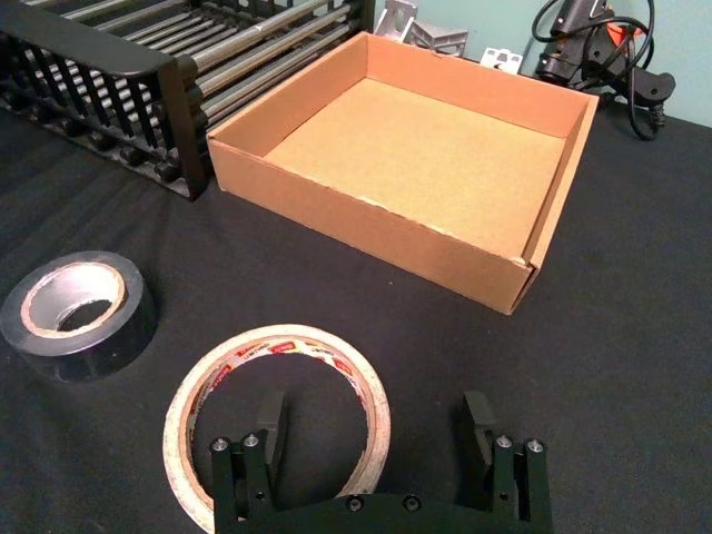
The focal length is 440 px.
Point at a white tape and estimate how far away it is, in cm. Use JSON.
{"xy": [335, 348], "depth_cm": 21.0}
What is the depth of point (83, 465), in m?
0.175
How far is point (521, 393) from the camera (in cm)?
20.5
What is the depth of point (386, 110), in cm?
36.4
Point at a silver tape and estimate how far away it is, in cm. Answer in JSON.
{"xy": [135, 327], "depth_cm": 19.9}
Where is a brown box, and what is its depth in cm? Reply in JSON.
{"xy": [367, 228], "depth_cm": 24.3}
